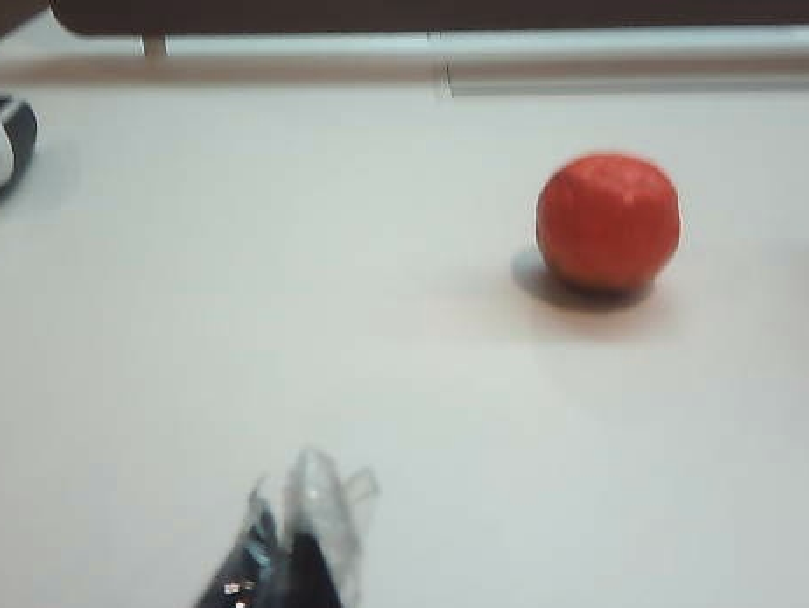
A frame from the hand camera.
- How far in front of the end effector tip, along its axis, is the orange at (610,219)? Measure in cm. Roughly is fine.
- Roughly 28 centimeters.
- The orange at (610,219) sits on which side of the fingers, left or right?
- Pretty sure it's right.
